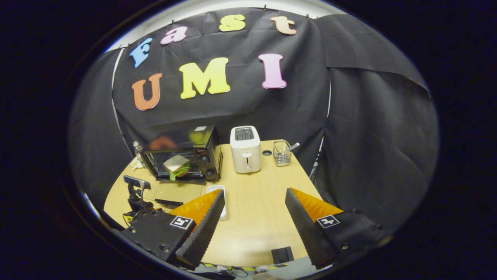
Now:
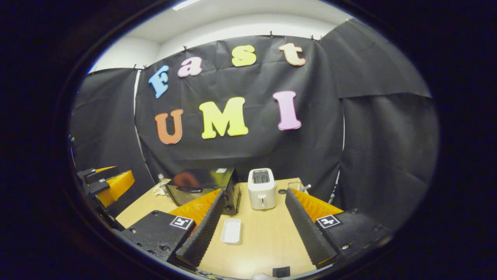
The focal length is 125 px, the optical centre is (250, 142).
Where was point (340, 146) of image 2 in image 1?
[325, 111]
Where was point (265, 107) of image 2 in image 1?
[250, 66]
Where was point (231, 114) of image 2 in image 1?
[213, 73]
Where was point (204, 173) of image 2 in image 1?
[181, 132]
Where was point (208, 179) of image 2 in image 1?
[186, 138]
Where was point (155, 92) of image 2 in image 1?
[135, 62]
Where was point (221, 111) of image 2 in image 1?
[202, 70]
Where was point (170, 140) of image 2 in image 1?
[146, 106]
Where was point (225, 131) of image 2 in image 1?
[205, 89]
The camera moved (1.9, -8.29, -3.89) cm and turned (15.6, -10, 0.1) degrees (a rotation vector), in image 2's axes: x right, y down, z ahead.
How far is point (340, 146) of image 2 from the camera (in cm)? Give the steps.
In image 1: (325, 111)
Lens distortion: too large to triangulate
Depth ≈ 79.6 cm
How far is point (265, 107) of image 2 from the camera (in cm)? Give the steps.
In image 1: (250, 66)
Lens distortion: too large to triangulate
Depth ≈ 83.1 cm
